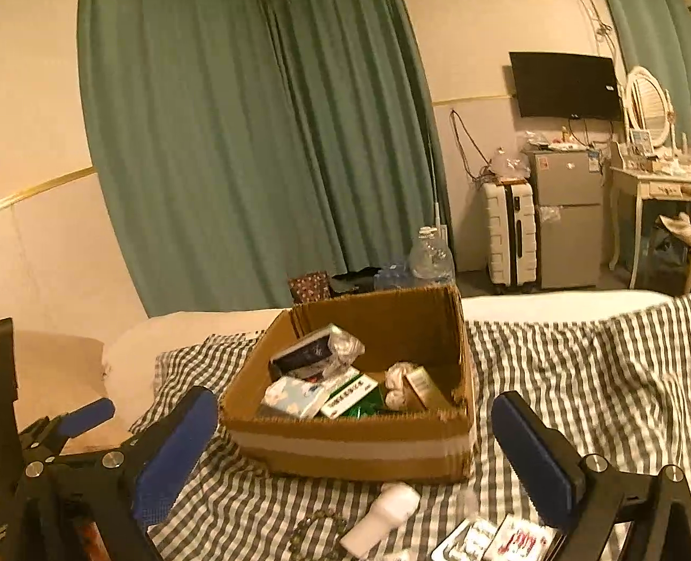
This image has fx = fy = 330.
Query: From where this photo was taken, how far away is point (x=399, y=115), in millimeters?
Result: About 1954 millimeters.
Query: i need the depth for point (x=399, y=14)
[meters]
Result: About 1.605 meters.
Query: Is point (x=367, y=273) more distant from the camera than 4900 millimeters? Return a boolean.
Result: False
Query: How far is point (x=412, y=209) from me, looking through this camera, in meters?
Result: About 2.193 meters.
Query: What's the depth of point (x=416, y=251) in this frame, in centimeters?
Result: About 179.7 centimeters.
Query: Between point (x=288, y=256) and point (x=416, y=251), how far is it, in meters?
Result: About 0.773 meters.
